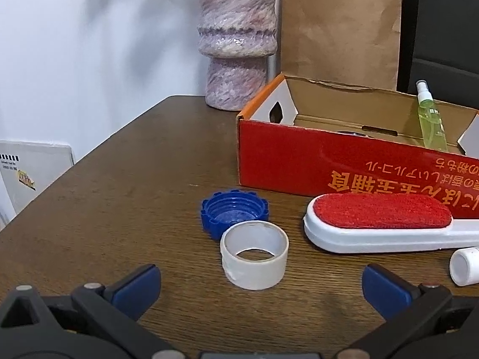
To tow the black paper bag seen at x=472, y=25 further from the centre of the photo, which side of it should the rope be tied to, left or right? Answer: right
Would taping a card over the right half of the image leave the brown paper bag seen at x=340, y=15 mostly uncovered? Answer: no
